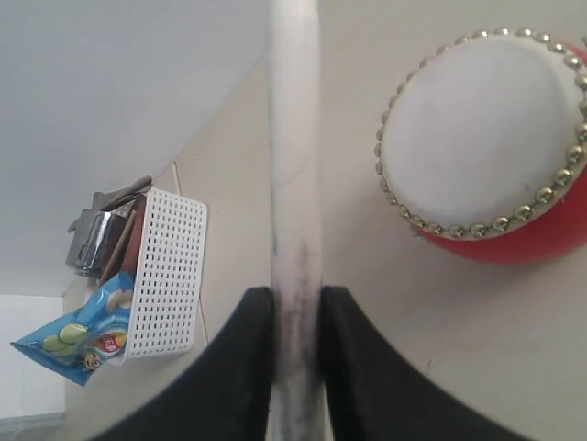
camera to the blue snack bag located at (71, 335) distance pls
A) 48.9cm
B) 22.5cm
A)

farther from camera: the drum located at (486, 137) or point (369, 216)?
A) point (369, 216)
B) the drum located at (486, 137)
A)

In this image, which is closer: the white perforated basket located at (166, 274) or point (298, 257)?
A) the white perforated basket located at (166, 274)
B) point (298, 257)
B)

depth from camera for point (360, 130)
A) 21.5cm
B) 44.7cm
B)

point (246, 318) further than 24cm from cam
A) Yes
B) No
B)

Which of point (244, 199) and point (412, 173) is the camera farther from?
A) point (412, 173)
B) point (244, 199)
B)

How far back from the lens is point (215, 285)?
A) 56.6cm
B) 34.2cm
A)

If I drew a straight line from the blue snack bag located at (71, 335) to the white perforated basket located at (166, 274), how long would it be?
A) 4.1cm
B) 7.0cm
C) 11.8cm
C)

